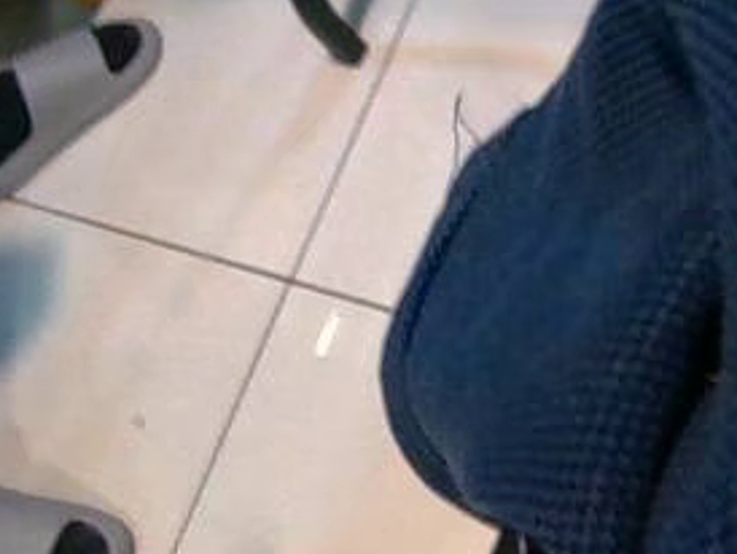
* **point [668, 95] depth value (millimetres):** 67
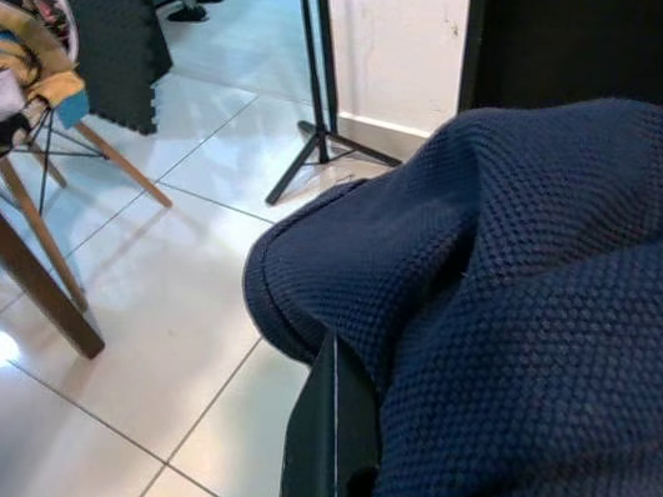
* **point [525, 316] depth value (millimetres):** 61
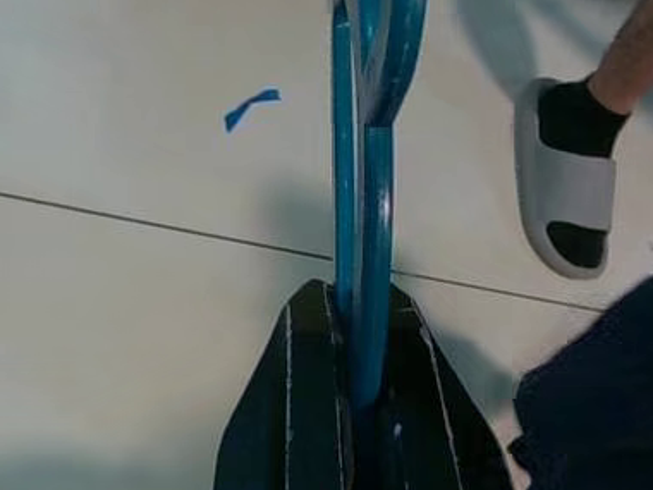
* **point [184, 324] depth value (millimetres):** 726
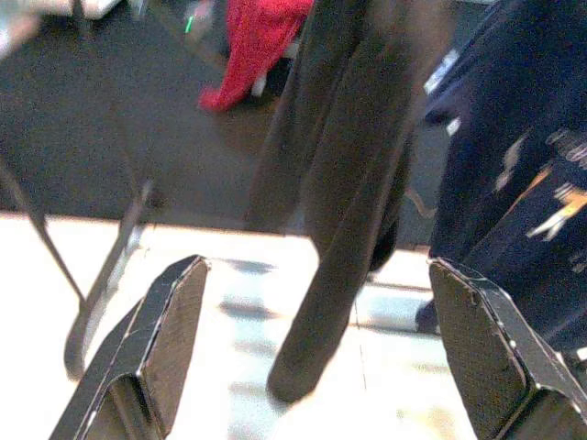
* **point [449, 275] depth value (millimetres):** 96
